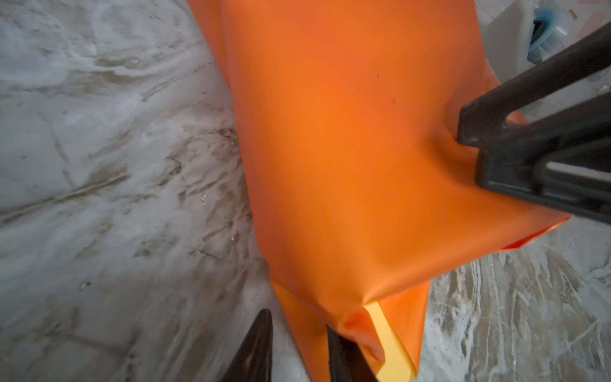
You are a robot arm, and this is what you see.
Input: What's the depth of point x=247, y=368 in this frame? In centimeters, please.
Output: Roughly 6.3 centimeters
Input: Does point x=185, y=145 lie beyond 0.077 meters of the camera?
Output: Yep
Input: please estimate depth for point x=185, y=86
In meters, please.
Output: Roughly 0.143 meters
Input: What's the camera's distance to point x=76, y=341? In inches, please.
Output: Roughly 3.7 inches
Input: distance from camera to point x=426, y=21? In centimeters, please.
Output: Roughly 10.2 centimeters
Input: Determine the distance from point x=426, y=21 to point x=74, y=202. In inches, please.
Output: Roughly 7.6 inches
